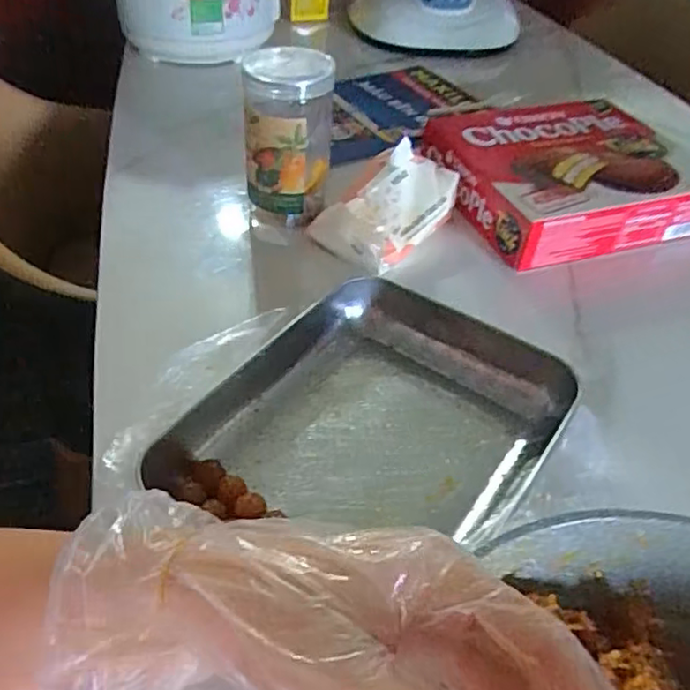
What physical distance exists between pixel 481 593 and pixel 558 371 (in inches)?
11.04

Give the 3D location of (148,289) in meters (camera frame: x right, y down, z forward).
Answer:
(-0.202, -0.057, 0.645)

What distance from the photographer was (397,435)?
1.514 feet

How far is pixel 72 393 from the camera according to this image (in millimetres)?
678

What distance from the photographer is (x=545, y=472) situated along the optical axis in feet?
1.292

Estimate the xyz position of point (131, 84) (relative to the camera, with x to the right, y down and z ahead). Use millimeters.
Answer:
(-348, -426, 1011)

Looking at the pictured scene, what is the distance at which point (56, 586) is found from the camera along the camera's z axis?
0.782 ft

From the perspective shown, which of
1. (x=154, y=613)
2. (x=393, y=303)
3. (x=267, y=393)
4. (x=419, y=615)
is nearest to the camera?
(x=419, y=615)

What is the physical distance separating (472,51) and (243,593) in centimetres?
100.6

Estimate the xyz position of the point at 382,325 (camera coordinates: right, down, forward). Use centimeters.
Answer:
(2.9, -1.7, 51.9)

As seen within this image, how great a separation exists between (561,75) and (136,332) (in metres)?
0.797

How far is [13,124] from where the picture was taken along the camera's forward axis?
36.53 inches

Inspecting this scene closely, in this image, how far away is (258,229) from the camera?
64.4 cm

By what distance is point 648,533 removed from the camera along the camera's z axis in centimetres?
34.5

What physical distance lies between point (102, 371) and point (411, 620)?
53.2 cm

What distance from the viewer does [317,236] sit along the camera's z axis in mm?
622

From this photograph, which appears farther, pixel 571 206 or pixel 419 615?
pixel 571 206

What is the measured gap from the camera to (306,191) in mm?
631

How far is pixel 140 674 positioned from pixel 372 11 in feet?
3.517

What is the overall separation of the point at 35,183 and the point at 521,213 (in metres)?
0.753

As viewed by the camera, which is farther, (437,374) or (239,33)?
(239,33)

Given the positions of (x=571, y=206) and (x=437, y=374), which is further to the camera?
(x=571, y=206)

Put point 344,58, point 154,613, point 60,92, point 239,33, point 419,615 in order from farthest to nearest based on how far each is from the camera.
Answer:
point 60,92 → point 344,58 → point 239,33 → point 154,613 → point 419,615
